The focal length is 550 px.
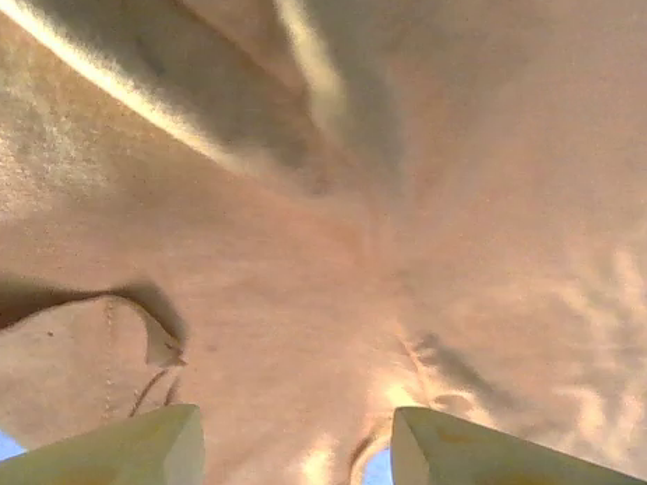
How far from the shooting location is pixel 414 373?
198 mm

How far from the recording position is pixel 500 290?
19.3 centimetres

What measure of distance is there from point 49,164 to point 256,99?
4.7 cm

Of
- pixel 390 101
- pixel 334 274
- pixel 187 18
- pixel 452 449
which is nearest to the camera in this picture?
pixel 452 449

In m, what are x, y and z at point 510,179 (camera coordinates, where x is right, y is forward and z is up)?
(0.056, 0.168, 0.019)

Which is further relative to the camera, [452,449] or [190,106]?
[190,106]

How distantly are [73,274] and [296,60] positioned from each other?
73 mm

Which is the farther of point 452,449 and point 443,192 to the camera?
point 443,192

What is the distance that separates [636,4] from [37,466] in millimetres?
177

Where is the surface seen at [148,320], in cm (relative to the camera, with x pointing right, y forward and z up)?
(-4.6, 14.1, -2.1)

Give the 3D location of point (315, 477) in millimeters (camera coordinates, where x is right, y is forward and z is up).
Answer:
(-3, 207, -89)

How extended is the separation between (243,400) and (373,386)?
48 mm

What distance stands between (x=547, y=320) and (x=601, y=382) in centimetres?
6.9

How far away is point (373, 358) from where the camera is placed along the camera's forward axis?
0.18 metres

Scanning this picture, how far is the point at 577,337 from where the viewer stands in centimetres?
22.9

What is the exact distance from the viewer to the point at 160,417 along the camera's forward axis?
0.273ft

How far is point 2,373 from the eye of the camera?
0.431ft

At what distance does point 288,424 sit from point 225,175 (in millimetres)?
96

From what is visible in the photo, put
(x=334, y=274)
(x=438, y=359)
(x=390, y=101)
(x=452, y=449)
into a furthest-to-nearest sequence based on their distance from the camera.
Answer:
(x=438, y=359)
(x=334, y=274)
(x=390, y=101)
(x=452, y=449)

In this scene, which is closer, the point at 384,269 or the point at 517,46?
the point at 517,46

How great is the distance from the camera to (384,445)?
214mm

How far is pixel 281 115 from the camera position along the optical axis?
12.7cm

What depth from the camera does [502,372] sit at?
0.723 ft
